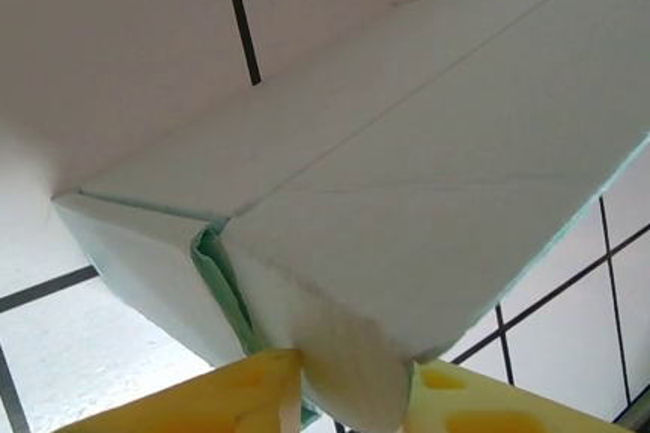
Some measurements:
the tile at pixel (x=82, y=44) distance to camera: 17.4 centimetres.
jaw alignment to the tile at pixel (x=82, y=44): 7.6 centimetres left, then 2.6 centimetres up.
